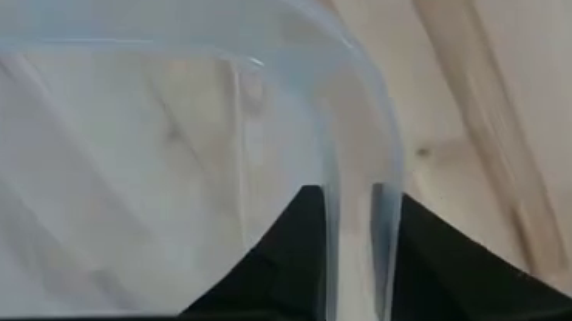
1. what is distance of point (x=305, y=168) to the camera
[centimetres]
24.6
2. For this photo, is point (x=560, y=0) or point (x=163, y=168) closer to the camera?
point (x=560, y=0)
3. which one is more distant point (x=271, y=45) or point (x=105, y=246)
point (x=105, y=246)
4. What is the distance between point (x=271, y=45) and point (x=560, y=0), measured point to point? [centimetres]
12.6
